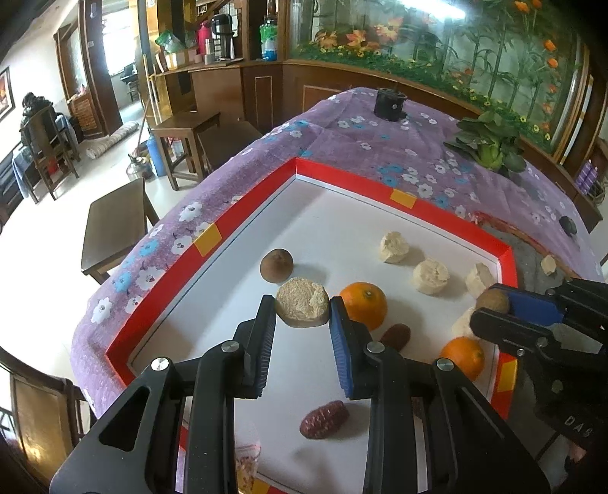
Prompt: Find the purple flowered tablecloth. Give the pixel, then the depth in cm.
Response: 379,152, 31.5 cm

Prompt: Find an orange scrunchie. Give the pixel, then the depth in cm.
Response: This photo doesn't show any orange scrunchie.

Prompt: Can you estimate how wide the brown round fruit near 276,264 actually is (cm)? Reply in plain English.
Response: My estimate is 2.4 cm.

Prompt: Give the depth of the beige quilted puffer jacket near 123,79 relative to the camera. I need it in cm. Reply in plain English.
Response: I don't see the beige quilted puffer jacket anywhere in the frame.

